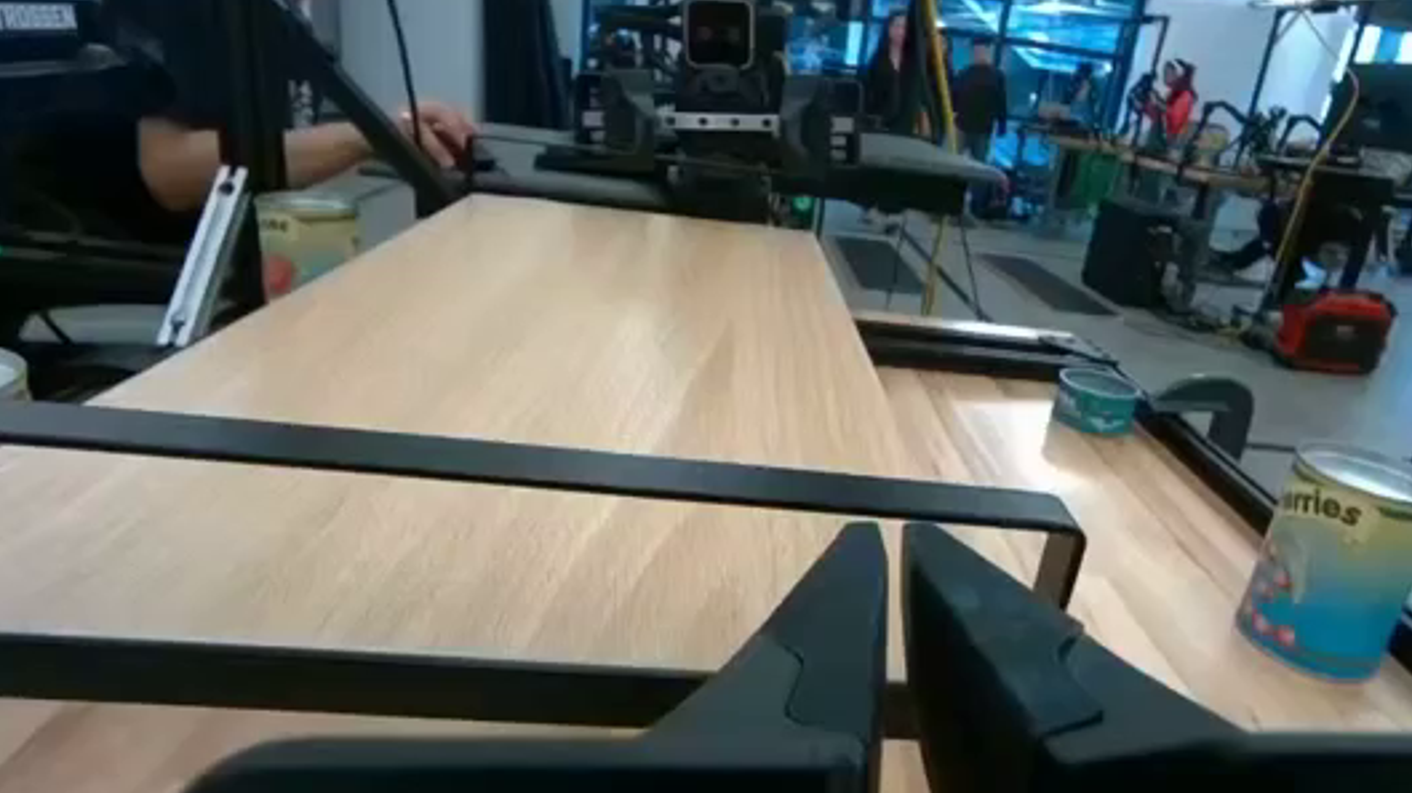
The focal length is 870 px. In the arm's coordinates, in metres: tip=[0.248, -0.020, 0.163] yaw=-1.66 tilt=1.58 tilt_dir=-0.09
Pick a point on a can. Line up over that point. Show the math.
Can: pixel (1362, 511)
Going straight down, the gripper lands at: (853, 783)
Error right in the image ≈ 0.251 m
Error up in the image ≈ 0.253 m
Image right, in the arm's axes = (cos(yaw), sin(yaw)) = (cos(-1.66), sin(-1.66)) = (-0.089, -0.996)
Image up, in the arm's axes = (-sin(yaw), cos(yaw)) = (0.996, -0.089)
Move = error right × image right + error up × image up = 0.251 × (-0.089, -0.996) + 0.253 × (0.996, -0.089) = (0.230, -0.273) m
Goal = tip + move = (0.248, -0.020) + (0.230, -0.273) = (0.478, -0.293) m
Length of the move = √(0.230² + (-0.273)²) = 0.357 m
Lined up already (within 0.02 m)? 0.357 ≥ 0.02, so no
